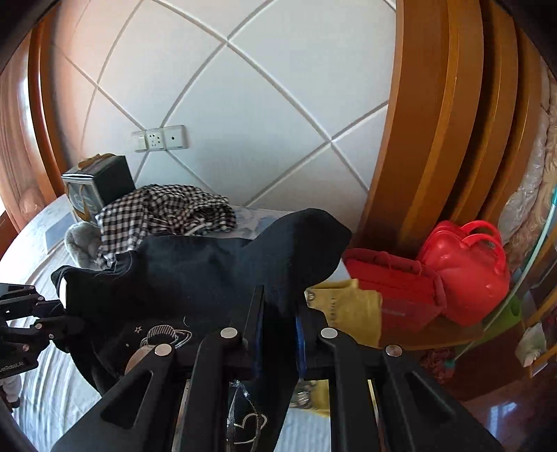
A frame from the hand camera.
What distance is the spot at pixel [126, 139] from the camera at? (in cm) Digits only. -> 60.7
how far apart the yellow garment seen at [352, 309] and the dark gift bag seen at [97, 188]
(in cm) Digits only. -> 55.7
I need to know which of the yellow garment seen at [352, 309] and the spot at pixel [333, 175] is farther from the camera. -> spot at pixel [333, 175]
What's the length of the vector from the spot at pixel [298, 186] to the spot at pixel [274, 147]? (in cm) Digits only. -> 14.2
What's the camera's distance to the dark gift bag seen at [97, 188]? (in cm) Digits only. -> 34.1
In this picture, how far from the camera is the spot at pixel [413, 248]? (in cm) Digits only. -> 52.1
